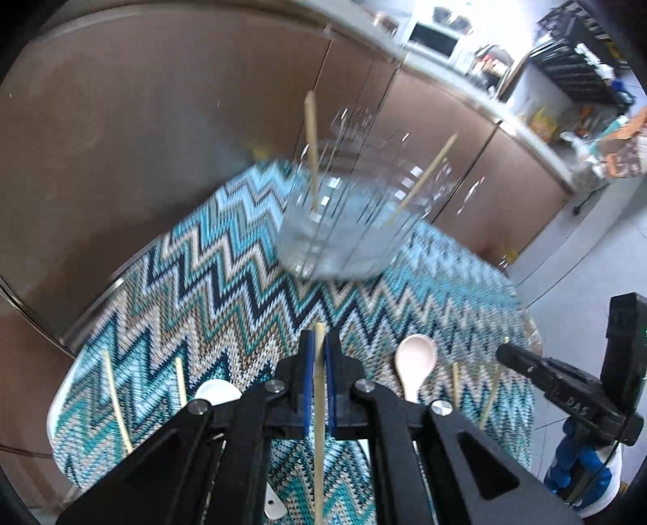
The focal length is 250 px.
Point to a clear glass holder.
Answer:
(344, 225)

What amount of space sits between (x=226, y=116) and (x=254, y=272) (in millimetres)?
213

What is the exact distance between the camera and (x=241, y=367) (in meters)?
0.20

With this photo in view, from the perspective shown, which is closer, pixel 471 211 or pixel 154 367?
pixel 154 367

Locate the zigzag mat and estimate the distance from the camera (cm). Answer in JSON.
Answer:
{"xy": [227, 291], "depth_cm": 24.2}

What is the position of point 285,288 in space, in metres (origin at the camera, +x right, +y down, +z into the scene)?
(-0.037, 0.018, 0.267)

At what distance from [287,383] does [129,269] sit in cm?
23.5

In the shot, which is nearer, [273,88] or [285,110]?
[273,88]

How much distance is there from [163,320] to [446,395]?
12.40 inches

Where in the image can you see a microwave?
(435, 38)

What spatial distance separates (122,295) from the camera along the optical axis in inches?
7.44

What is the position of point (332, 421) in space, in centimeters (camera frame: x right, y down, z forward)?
(0.4, 4.7, 6.8)

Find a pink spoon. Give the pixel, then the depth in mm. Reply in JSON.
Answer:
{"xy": [416, 359], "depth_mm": 242}

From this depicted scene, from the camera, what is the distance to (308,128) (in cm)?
15.0

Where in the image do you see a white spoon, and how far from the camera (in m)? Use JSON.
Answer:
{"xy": [216, 391], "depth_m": 0.167}

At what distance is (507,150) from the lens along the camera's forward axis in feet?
2.22

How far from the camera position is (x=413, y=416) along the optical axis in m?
0.07

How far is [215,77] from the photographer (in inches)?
7.86

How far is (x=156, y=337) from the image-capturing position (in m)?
0.19

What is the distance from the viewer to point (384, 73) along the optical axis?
626mm

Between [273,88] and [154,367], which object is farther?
[273,88]

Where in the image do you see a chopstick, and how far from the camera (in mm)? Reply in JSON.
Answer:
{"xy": [319, 423], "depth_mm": 116}

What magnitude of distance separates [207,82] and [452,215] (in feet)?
3.50
